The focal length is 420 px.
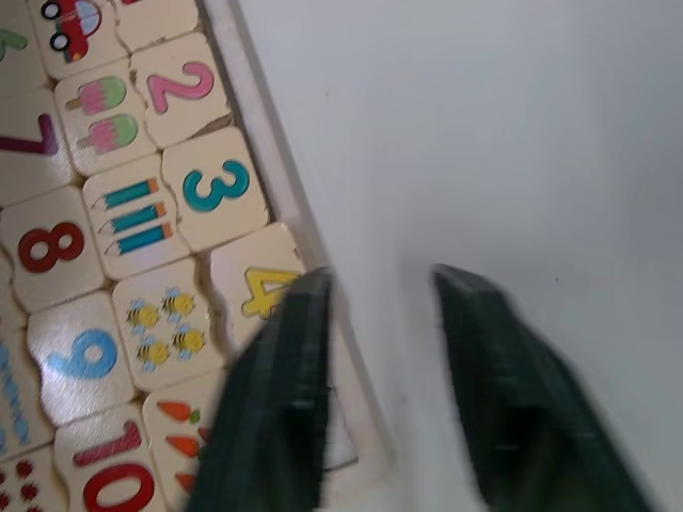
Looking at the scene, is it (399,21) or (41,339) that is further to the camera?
(399,21)

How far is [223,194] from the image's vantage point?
137mm

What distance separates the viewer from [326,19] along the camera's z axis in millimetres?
152

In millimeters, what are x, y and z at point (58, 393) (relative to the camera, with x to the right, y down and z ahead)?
(-94, 46, 128)

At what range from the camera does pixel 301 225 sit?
0.452ft

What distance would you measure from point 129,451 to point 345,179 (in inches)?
4.42

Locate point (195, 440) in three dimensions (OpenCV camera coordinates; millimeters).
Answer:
(-49, 60, 129)

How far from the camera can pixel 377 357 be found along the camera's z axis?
134 millimetres

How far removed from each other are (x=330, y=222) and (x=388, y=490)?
8.8 centimetres

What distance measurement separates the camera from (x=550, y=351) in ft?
0.229

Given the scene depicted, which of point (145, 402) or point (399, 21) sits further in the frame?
point (399, 21)

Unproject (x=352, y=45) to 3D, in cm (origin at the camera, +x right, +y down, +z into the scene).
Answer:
(0.0, -7.5, 15.1)

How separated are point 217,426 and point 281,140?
10.4 cm

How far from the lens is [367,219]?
0.141 meters

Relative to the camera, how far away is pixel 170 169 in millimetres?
139

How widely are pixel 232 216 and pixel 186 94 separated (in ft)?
0.152

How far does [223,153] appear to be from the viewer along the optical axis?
0.459ft

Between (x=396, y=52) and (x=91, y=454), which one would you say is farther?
(x=396, y=52)

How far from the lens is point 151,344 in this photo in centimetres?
13.1

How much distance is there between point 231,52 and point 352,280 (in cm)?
9.1
